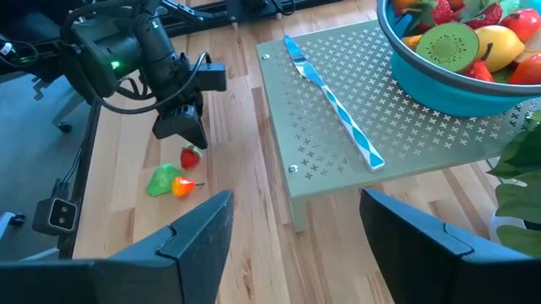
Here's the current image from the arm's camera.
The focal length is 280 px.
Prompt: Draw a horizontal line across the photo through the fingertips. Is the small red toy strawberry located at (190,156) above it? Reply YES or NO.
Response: YES

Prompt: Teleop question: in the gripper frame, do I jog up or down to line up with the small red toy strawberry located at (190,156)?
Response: down

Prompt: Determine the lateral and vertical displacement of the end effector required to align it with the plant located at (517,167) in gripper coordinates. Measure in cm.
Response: right 20 cm; down 4 cm

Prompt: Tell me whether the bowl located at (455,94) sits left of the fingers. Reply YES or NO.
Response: NO

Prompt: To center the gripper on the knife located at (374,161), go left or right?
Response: right

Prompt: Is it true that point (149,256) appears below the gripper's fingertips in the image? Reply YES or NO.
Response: YES

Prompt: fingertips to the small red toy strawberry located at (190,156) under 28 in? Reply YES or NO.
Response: YES

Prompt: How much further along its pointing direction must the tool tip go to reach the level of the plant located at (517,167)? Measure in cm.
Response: 12 cm

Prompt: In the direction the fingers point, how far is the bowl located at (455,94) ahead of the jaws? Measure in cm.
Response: 15 cm

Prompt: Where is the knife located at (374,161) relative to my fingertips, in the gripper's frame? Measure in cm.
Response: right 8 cm; down 5 cm; forward 15 cm

